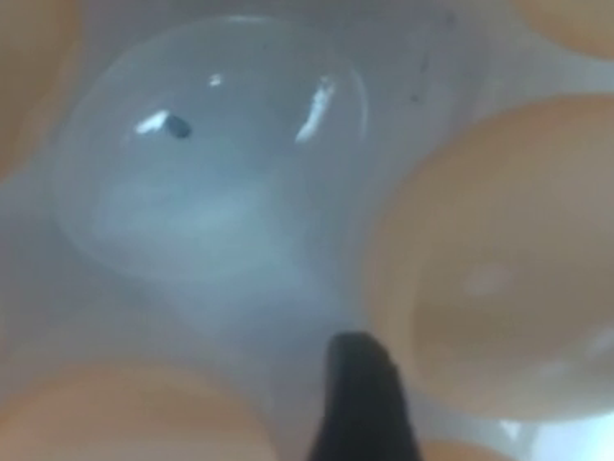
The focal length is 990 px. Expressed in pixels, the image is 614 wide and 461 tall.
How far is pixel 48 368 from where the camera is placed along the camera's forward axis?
0.161 meters

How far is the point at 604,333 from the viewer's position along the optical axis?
0.405 feet

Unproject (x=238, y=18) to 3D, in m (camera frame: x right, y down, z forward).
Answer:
(-0.010, -0.032, 0.149)

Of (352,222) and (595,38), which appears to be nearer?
(595,38)

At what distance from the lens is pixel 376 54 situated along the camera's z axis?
15.4cm

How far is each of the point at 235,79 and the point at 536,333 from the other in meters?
0.059

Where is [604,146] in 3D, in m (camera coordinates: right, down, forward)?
(0.036, -0.010, 0.125)

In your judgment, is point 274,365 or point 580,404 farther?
point 274,365

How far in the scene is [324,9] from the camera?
15.1cm

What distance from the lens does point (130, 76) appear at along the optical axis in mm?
149

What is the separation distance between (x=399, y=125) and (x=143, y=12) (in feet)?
0.142

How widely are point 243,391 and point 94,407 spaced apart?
0.038m

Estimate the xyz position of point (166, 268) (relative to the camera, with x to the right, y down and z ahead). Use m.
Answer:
(-0.022, 0.006, 0.158)

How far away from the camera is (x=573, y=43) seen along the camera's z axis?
133 millimetres

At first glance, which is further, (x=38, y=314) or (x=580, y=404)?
(x=38, y=314)

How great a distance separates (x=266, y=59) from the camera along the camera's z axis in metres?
0.151

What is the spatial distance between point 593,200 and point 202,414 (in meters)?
0.058

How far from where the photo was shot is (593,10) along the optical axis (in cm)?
12.5

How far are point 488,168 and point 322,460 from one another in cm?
5.6

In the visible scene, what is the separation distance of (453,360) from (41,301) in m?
0.068

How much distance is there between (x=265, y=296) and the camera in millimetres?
161
